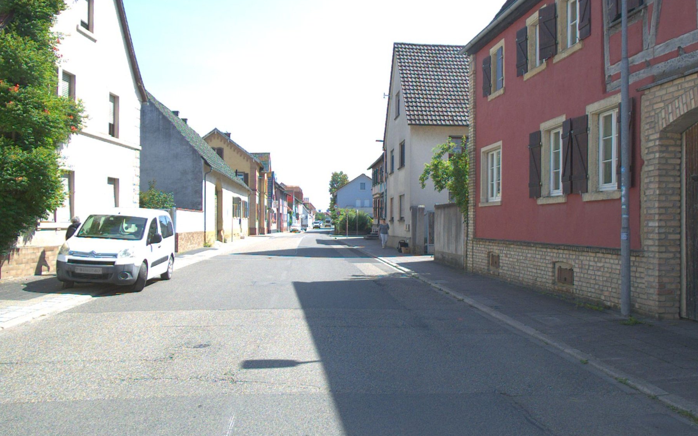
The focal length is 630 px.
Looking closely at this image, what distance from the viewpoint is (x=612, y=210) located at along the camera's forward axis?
35.1 feet

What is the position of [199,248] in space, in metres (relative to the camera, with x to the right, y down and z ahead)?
(-7.94, 1.52, 33.33)

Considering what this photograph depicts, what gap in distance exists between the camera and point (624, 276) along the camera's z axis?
9.74m

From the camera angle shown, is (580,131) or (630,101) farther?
(580,131)

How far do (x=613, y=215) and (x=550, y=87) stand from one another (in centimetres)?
351

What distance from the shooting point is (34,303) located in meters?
11.3

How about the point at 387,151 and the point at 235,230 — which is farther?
the point at 235,230

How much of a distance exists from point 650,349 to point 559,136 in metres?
6.99

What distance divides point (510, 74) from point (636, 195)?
6374 mm

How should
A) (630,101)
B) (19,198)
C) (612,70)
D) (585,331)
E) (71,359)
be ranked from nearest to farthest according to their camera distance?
1. (71,359)
2. (585,331)
3. (630,101)
4. (612,70)
5. (19,198)

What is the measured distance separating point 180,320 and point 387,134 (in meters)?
29.9

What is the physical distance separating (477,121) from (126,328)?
12219 mm

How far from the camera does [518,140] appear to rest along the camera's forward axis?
1497 centimetres

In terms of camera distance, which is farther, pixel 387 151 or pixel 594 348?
pixel 387 151

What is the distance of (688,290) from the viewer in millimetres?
9116

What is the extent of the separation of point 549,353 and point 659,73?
4831 millimetres

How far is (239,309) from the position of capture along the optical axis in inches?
429

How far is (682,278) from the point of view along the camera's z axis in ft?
30.0

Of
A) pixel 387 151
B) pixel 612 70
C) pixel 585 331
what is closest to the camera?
pixel 585 331

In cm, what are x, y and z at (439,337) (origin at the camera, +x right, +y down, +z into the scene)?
(123, 154, 848)

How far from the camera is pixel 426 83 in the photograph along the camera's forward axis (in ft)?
105

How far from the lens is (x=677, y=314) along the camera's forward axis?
9.14m

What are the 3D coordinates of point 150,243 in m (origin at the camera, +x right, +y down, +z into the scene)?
(-4.54, 0.56, 14.39)
